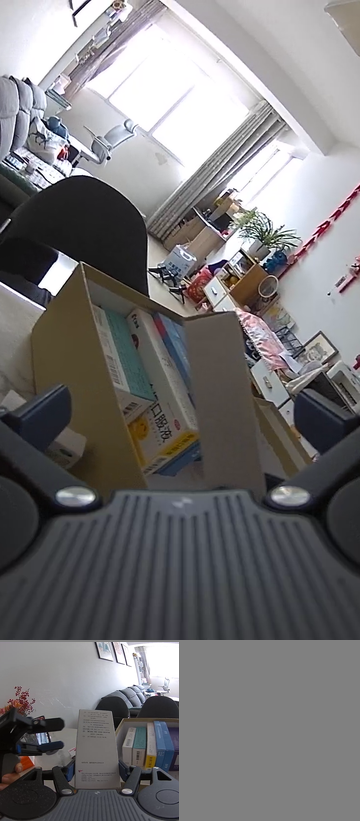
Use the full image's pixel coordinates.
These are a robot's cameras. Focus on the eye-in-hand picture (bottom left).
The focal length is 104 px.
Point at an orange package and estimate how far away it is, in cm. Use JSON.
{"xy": [27, 763], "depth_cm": 41.3}
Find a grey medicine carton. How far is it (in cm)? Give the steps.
Position in the image: (96, 749)
Endpoints: (75, 749), (117, 749)
Size in the image = 117 − 75 = 42 px
Actual size ≈ 5.0 cm
Depth = focal length × actual size ÷ size in the image = 104 × 5.0 ÷ 42 = 12.4 cm
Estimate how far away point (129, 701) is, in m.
1.71
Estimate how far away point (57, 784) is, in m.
0.06
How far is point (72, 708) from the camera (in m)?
1.03
